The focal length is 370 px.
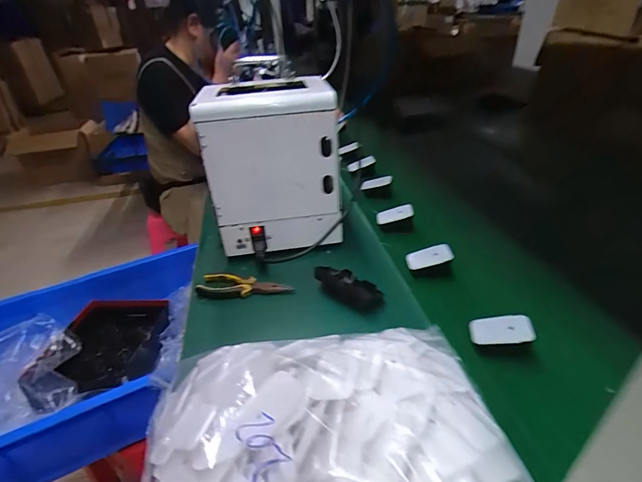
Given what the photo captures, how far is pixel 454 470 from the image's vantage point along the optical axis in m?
0.305

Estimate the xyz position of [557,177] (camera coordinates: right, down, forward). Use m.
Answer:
(1.053, -0.282, 1.653)

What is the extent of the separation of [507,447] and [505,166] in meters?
1.636

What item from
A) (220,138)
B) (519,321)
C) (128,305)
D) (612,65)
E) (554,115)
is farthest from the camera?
(554,115)

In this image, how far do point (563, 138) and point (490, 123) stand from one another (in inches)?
12.11

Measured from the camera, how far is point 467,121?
5.169 ft

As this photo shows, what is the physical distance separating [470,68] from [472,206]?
0.655 meters

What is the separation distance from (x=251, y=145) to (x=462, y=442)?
0.483m

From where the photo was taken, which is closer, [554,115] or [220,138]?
[220,138]

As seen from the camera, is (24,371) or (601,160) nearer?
(24,371)

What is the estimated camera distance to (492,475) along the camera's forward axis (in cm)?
30.7

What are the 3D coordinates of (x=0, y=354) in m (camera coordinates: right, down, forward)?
(-0.616, 0.219, 0.713)

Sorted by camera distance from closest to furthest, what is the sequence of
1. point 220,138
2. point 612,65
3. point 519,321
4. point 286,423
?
point 286,423, point 519,321, point 220,138, point 612,65

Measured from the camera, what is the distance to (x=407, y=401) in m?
0.341

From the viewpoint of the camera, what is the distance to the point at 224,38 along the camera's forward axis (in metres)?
0.975

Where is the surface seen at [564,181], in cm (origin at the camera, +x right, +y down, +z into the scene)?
(108.0, -26.2, 164.6)

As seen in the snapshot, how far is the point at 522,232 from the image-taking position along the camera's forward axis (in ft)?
6.014

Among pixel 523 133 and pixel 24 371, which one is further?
pixel 523 133

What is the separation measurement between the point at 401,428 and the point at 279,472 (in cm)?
11.2

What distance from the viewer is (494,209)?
6.114 feet

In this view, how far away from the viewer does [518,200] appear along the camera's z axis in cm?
179.2

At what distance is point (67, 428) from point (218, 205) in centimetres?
42.3

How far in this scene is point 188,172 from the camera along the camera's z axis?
1280mm
